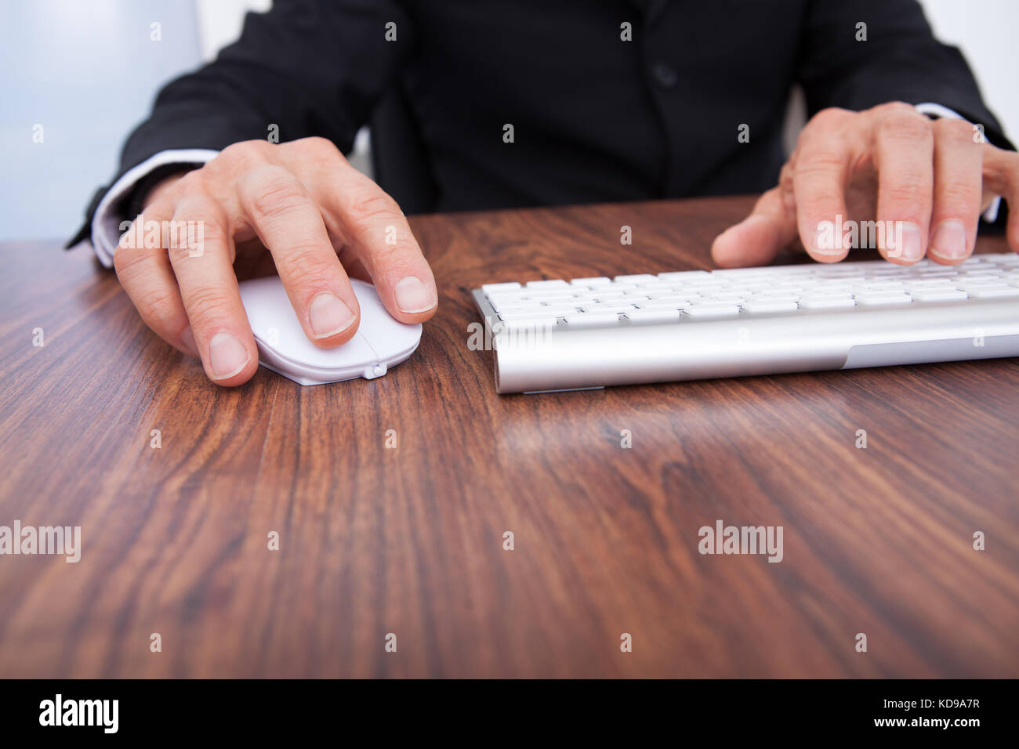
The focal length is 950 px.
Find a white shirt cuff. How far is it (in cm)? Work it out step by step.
Pixel: (123, 186)
Edges: (92, 246), (194, 148)
Size in pixels = √((194 - 92)² + (246 - 148)²) = 141 px
Real size ≈ 7.6 cm
Depth = focal length × real size / size in pixels = 950 × 7.6 / 141 = 51.2 cm
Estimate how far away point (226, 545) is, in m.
0.259
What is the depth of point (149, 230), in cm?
39.3
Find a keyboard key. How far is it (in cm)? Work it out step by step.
Pixel: (652, 315)
Edges: (625, 315), (679, 315)
Size in pixels = 679 - 625 = 54 px
Real size ≈ 1.9 cm
Depth = focal length × real size / size in pixels = 950 × 1.9 / 54 = 33.4 cm
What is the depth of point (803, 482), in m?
0.278
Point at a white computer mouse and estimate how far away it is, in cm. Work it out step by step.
Pixel: (315, 360)
Edges: (248, 321), (413, 352)
Size in pixels = √((413 - 248)² + (352 - 321)²) = 168 px
Real size ≈ 6.3 cm
Depth = focal length × real size / size in pixels = 950 × 6.3 / 168 = 35.6 cm
